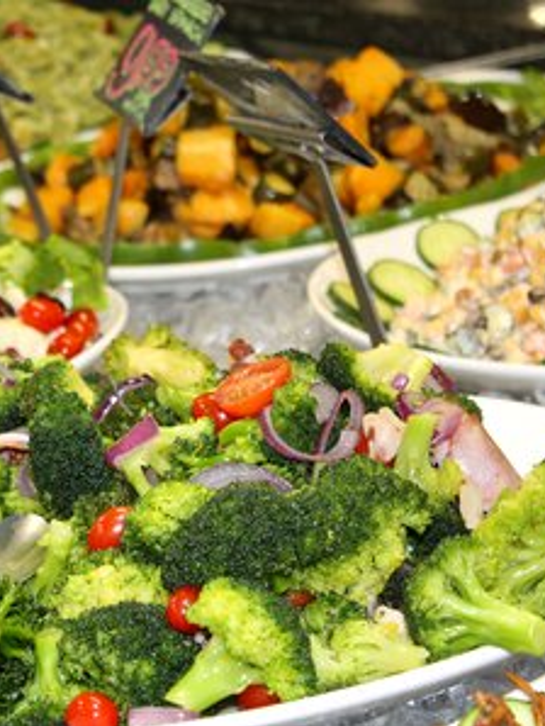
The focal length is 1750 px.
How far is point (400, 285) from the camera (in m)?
3.383
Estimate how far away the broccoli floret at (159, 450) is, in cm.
217.0
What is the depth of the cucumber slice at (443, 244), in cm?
352.3
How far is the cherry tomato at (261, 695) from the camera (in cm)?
184.2
